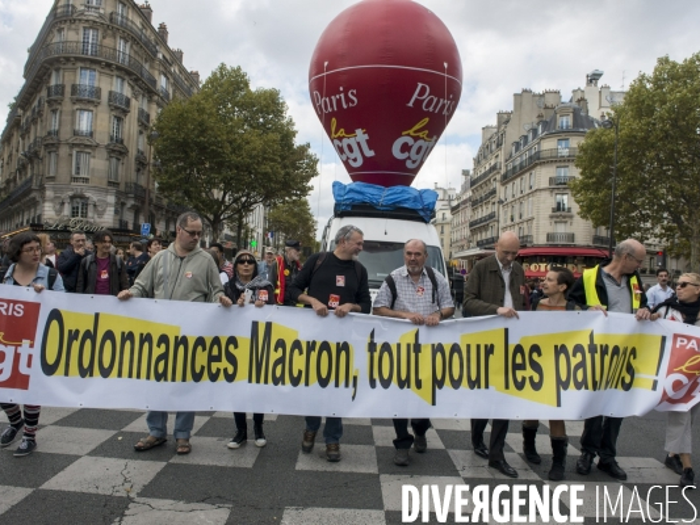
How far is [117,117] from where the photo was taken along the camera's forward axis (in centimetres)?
3761

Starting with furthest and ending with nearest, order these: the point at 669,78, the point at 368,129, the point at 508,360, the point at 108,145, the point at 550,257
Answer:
the point at 550,257 > the point at 108,145 > the point at 669,78 > the point at 368,129 > the point at 508,360

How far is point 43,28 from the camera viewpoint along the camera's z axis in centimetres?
4235

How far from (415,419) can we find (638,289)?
2.21 meters

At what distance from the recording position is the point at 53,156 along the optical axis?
36539 millimetres

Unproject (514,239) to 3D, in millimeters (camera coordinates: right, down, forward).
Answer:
(1380, -193, 4595)

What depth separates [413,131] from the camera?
10.5 metres

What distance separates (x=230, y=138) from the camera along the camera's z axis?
1391 inches

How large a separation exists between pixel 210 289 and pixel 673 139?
3349 centimetres

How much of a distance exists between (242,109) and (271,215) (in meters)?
39.6

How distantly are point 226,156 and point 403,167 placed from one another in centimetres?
2636

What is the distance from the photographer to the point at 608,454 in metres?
4.39

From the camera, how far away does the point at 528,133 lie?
59617mm

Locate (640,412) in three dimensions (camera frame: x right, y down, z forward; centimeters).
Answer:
(234, 121, 442)

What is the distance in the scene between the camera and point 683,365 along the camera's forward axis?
4.46 m

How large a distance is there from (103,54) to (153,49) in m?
6.04

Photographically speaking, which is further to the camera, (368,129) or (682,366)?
(368,129)

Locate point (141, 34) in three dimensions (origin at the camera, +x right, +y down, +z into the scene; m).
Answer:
(-15.05, -16.42, 39.36)

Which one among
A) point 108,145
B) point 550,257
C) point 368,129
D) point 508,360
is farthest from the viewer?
point 550,257

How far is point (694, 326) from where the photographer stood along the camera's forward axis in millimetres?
4523

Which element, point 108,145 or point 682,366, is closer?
point 682,366

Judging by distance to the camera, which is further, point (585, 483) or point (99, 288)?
point (99, 288)

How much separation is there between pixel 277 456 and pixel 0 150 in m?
86.2
